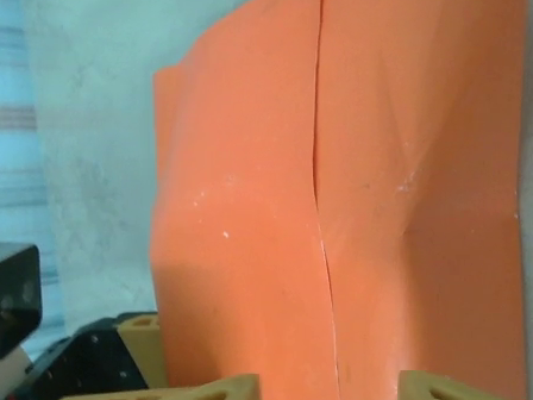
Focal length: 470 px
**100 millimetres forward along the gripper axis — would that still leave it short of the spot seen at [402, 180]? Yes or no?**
No.

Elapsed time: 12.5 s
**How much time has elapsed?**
12.5 seconds

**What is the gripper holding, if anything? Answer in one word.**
Nothing

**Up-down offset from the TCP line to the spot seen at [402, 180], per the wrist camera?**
Up 24 millimetres.

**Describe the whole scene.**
A large orange sheet-like item with a long seam or fold down its middle lies on a pale grey-green surface. Yellowish gripper fingers and black parts show along the bottom and lower left edges. A strip of light blue with darker bands is visible at the far left.

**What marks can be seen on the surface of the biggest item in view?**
It has a few small white specks and some creases.

